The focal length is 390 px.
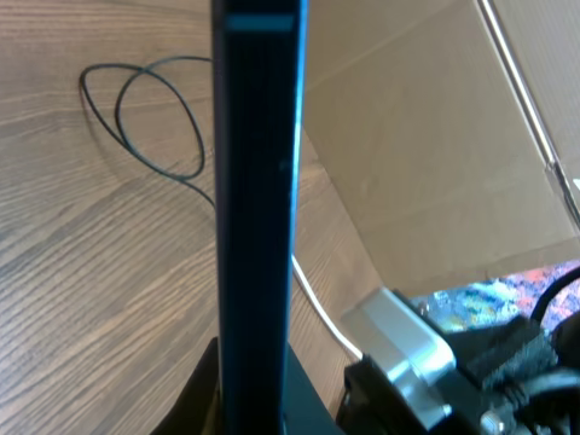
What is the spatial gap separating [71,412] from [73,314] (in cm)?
8.5

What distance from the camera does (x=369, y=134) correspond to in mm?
954

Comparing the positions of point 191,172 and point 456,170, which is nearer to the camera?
point 191,172

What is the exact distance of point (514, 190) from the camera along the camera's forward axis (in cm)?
90.1

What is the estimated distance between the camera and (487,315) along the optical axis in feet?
3.378

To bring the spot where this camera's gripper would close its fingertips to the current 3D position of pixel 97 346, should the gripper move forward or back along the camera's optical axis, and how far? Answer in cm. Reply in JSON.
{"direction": "forward", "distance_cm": 26.8}

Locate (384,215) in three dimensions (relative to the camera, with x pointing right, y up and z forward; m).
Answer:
(0.234, 0.005, 1.009)

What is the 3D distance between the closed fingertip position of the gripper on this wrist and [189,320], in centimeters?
40.3

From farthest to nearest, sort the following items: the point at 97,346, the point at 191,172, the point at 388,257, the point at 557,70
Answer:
1. the point at 388,257
2. the point at 557,70
3. the point at 191,172
4. the point at 97,346

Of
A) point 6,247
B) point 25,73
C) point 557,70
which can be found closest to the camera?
point 6,247

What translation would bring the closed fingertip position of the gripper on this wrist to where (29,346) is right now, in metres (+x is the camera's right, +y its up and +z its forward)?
(-0.212, -0.076, 0.219)

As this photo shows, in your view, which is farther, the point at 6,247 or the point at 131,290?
the point at 131,290

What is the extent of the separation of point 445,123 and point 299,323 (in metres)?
0.555

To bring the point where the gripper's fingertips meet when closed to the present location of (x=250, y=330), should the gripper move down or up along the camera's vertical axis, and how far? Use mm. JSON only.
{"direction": "up", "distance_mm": 17}

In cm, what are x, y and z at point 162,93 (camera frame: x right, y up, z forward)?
(-19.3, 18.8, 57.9)

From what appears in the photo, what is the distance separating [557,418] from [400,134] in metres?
0.812

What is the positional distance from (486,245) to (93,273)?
2.862 feet

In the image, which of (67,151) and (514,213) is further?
(514,213)

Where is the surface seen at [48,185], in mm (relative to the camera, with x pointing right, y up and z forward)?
(-245, 33, 377)

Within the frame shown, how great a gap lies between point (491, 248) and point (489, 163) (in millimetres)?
202

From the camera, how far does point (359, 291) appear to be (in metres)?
0.914

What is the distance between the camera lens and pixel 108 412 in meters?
0.349

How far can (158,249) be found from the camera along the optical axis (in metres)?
0.467

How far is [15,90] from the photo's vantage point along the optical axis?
38.1 cm

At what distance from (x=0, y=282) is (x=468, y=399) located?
35.2cm

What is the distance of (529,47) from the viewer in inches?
31.87

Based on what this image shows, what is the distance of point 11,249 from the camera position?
327 millimetres
